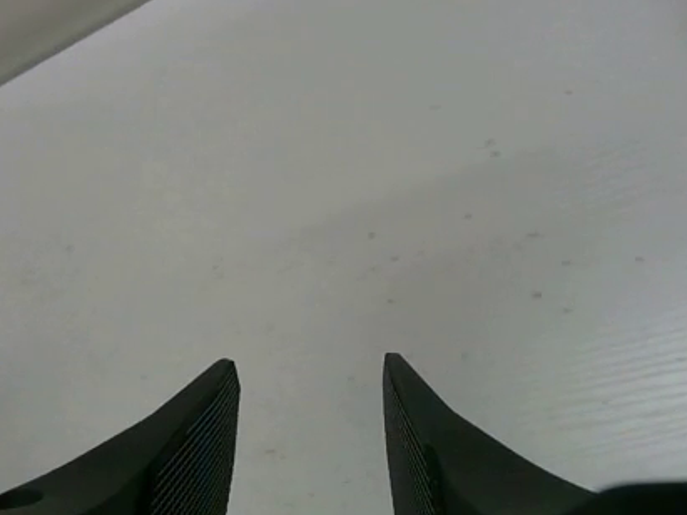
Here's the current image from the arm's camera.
Of the point at (493, 443) and the point at (154, 209), the lower depth value goes to the point at (493, 443).
A straight line from the point at (121, 380) to the point at (251, 336) would be 9.5 cm long.
The real-world distance between the point at (67, 306) and the point at (408, 301) is approximately 24.6 cm.
